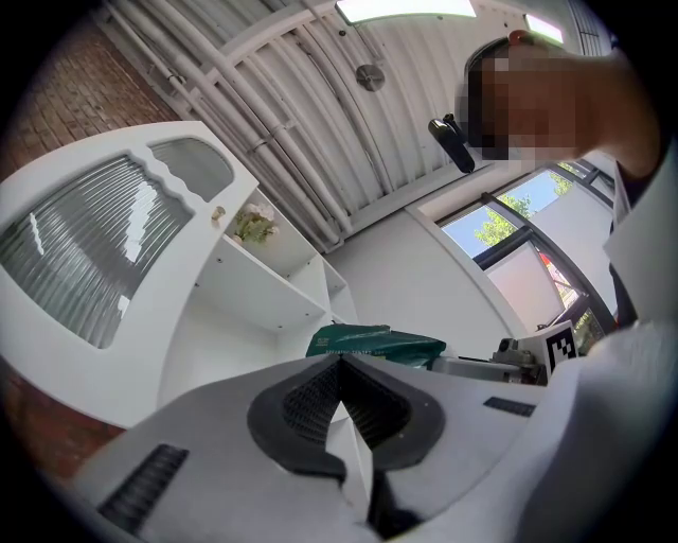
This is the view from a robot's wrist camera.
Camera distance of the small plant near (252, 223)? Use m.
0.47 m
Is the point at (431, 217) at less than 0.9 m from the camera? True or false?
false
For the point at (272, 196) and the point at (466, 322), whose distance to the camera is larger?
the point at (272, 196)
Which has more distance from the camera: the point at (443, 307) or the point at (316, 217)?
the point at (316, 217)
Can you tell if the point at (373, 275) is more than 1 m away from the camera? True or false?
true
